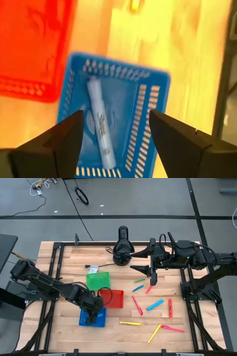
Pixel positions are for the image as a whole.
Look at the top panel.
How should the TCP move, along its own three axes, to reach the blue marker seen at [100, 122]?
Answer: Left 1.5 centimetres, then down 5.5 centimetres, then forward 8.3 centimetres
